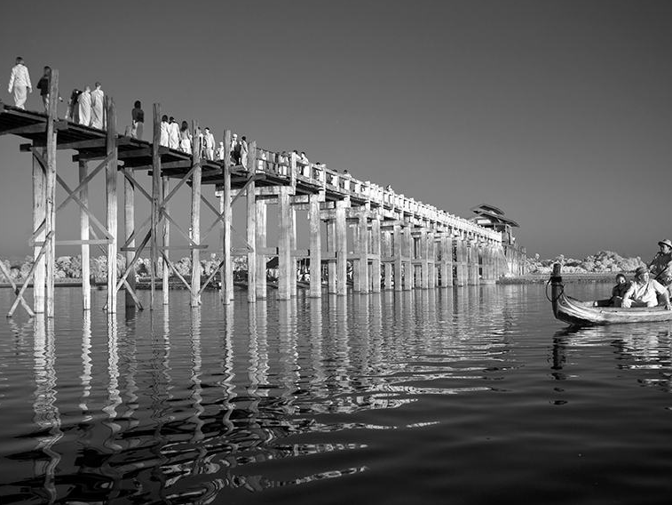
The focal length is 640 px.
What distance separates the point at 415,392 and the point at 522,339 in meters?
6.67

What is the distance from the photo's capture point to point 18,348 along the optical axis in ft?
38.0

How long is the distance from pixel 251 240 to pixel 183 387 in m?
21.1

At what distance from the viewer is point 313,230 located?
31074 millimetres

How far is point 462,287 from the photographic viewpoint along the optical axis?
55061mm

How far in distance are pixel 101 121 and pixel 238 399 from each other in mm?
16057

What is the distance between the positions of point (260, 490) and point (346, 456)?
33.9 inches

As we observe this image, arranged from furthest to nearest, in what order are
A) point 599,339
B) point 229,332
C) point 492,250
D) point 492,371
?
point 492,250 > point 229,332 > point 599,339 > point 492,371

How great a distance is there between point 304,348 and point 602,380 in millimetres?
5189

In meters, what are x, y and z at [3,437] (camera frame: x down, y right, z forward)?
(1.44, -2.59, 4.94)

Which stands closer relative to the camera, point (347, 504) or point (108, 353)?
point (347, 504)

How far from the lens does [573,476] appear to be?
3.84 m

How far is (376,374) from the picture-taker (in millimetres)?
8064

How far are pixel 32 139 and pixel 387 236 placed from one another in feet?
91.2

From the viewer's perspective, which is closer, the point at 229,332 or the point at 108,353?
the point at 108,353

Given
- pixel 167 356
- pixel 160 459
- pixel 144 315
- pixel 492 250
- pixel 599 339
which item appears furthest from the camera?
pixel 492 250

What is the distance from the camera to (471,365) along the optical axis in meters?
8.92

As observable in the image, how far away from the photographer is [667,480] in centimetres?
375

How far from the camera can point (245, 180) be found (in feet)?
88.7

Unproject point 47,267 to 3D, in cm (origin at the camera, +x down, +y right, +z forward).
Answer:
(43, -841, 1852)

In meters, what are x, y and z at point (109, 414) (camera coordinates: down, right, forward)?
(1.48, -2.07, 5.79)

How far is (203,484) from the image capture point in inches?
147

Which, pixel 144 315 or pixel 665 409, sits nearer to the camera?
pixel 665 409
